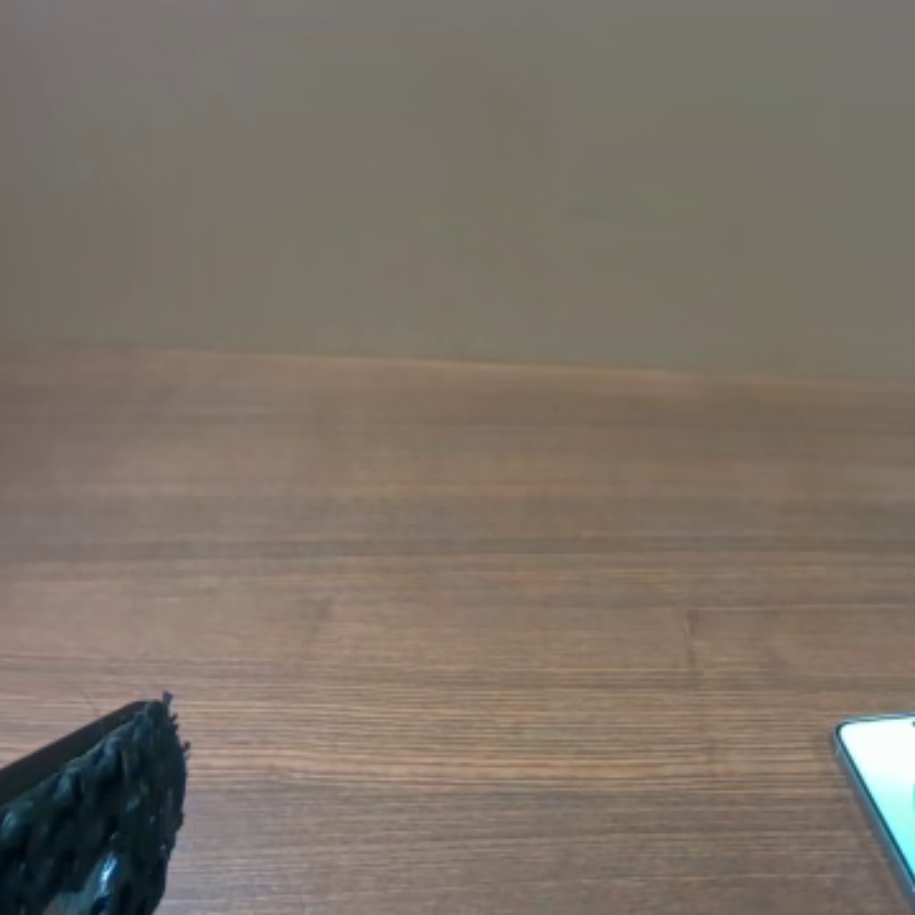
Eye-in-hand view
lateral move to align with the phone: Right 0.117 m.
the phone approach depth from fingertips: 0.162 m.
